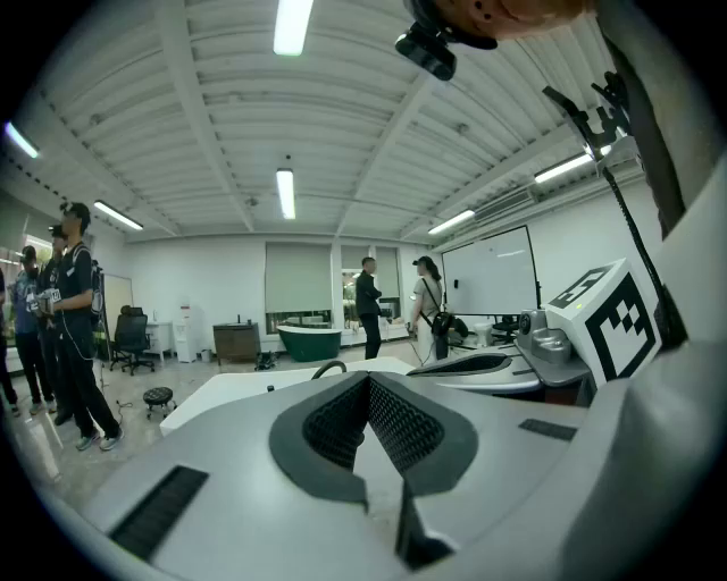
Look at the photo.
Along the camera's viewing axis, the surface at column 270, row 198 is 2.48 metres out.
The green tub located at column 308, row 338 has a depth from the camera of 2.94 metres.
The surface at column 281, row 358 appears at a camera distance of 3.11 metres.
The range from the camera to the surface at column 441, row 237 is 4.65 metres.
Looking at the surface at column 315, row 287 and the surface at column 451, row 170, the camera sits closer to the surface at column 451, row 170.
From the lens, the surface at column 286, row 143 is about 1.50 metres away.
